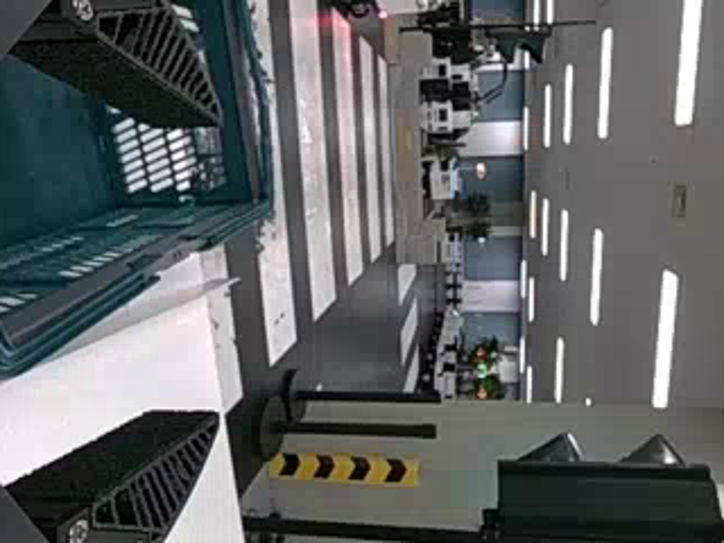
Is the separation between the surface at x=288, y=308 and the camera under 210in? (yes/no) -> Yes
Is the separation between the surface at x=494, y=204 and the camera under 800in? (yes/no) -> Yes
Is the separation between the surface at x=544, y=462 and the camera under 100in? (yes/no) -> Yes
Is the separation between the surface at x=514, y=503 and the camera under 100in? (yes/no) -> Yes
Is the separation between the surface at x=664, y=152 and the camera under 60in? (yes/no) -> No
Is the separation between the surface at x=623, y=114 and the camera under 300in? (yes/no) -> Yes
